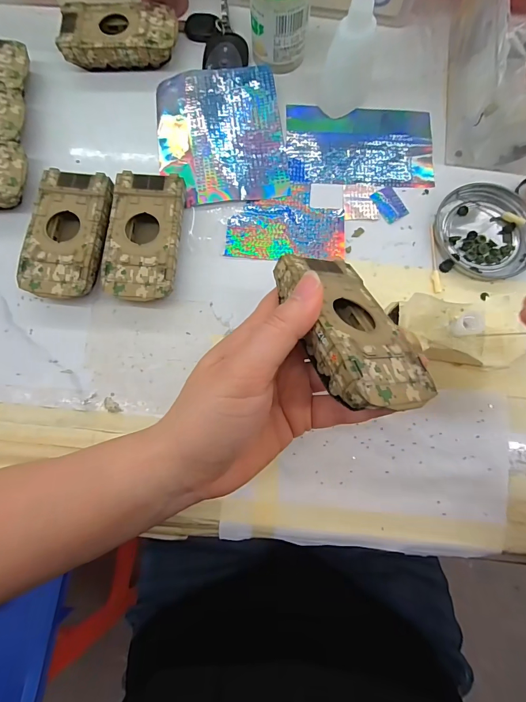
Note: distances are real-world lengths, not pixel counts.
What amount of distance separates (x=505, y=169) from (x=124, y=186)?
12.13 inches

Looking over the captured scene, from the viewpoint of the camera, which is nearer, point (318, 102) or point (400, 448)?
point (400, 448)

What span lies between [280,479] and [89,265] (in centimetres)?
20.1

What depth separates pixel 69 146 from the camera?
302 millimetres

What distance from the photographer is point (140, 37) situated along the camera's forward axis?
0.963ft

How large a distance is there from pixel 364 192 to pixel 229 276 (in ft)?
0.430

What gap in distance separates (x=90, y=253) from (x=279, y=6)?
9.23 inches

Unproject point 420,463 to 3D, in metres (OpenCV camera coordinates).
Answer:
(0.108, 0.077, 0.248)

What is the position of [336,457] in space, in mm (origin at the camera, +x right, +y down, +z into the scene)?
(51, 73, 251)

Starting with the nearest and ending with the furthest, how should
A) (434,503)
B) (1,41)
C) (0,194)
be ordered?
(434,503) < (0,194) < (1,41)

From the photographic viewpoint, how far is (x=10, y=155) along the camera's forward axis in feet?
0.907

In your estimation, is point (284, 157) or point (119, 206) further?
point (284, 157)

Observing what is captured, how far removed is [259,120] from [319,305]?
22.2 centimetres

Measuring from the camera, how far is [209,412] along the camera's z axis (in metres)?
0.159

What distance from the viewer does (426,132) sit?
30.2 cm

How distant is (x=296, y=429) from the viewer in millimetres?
206

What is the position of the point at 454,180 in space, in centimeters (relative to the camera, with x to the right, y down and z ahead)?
(15.8, -14.1, 29.2)

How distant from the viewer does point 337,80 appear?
11.01 inches

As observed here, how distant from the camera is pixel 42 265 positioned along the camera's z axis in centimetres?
25.7

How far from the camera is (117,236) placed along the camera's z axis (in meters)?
0.259

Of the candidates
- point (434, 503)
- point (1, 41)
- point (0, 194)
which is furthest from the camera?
point (1, 41)

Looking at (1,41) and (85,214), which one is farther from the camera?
(1,41)

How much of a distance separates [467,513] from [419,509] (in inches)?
1.20
